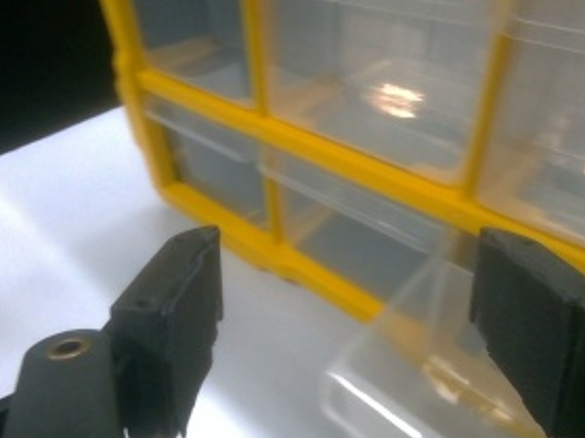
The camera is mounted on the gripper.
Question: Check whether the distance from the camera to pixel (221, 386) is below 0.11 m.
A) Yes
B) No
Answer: B

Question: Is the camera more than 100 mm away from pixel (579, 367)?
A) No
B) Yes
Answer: A

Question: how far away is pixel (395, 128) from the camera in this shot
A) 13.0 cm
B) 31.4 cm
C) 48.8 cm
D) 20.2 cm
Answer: D

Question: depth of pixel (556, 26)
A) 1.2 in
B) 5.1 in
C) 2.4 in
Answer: B

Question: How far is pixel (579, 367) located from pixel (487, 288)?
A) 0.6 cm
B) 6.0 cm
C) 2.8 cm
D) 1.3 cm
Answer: C

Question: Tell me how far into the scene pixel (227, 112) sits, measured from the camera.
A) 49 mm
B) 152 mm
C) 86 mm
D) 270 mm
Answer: D

